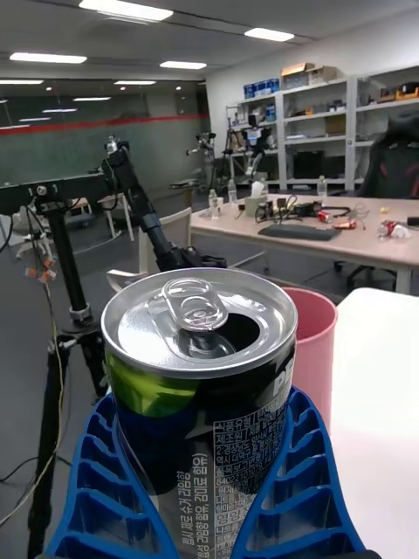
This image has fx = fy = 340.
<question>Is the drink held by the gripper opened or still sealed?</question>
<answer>Opened</answer>
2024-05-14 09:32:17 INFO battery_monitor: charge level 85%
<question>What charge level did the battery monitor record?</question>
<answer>The battery monitor recorded a charge level of 85%.</answer>
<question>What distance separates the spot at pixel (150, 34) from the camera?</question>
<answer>507 cm</answer>
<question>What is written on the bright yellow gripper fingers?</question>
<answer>The gripper fingers are blue, not yellow, and no writing can be seen on them.</answer>
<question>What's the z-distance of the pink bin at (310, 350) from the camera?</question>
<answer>42 cm</answer>
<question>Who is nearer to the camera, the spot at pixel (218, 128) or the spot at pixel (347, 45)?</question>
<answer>the spot at pixel (347, 45)</answer>
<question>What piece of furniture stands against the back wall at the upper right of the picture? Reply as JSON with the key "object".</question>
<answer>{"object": "shelving unit"}</answer>
